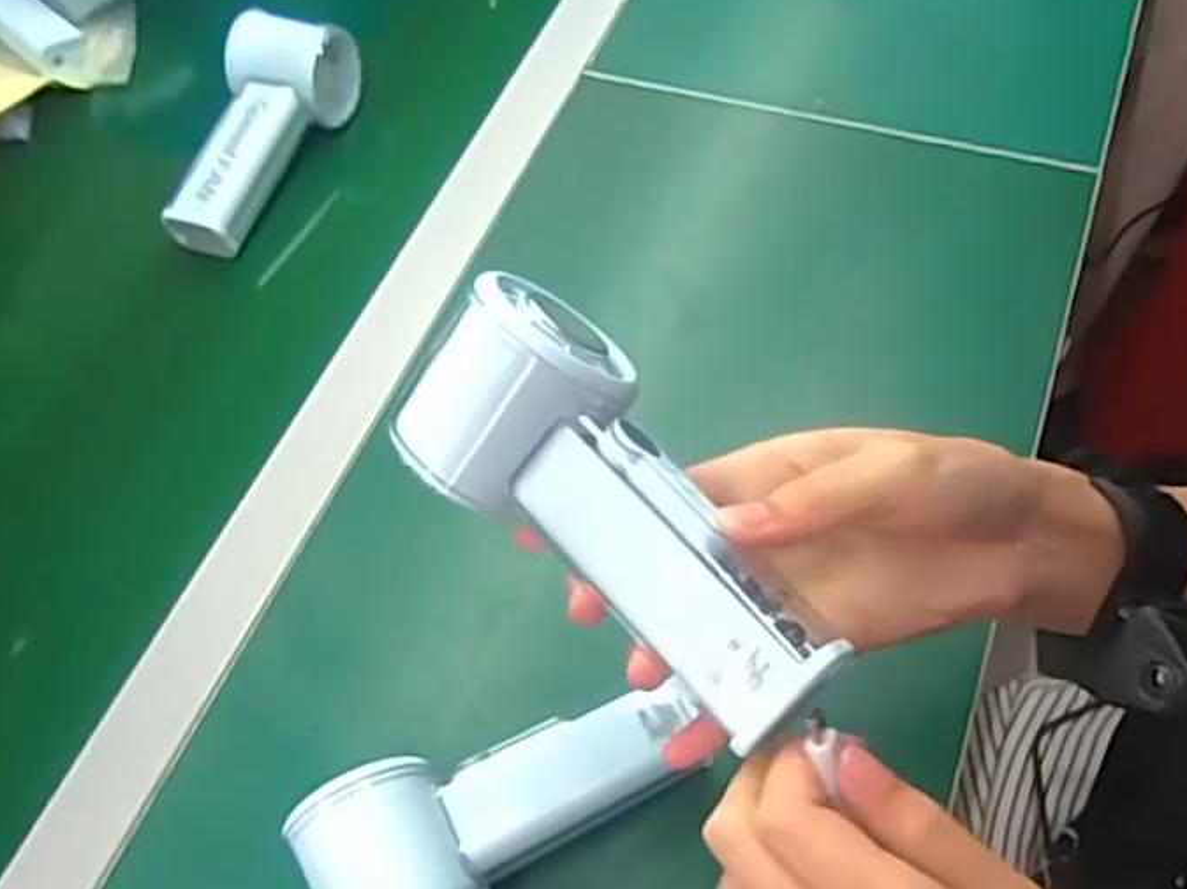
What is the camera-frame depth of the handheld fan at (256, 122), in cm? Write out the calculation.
Edge pixels: (310, 22), (224, 259)
Physical size parallel to the image plane ≈ 14.1 cm
Size in the image = sqrt((310 - 224)^2 + (259 - 22)^2) = 252 px
Focal length ≈ 1040 px
Distance from the camera = focal length * physical size / size in the image = 1040 * 14.1 / 252 = 58.2 cm
